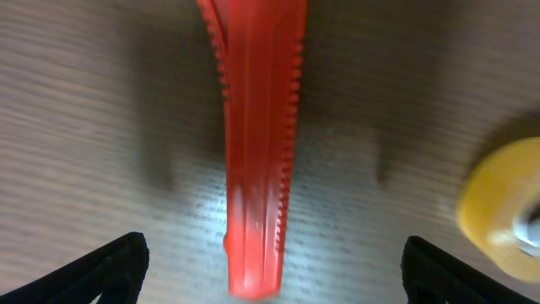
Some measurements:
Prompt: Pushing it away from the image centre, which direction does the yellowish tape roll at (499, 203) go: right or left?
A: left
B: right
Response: B

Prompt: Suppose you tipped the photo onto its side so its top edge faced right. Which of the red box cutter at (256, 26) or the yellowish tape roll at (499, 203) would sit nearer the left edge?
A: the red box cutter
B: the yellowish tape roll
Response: B

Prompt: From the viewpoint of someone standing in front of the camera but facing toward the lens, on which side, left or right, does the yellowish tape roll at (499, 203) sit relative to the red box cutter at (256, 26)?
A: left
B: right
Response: A

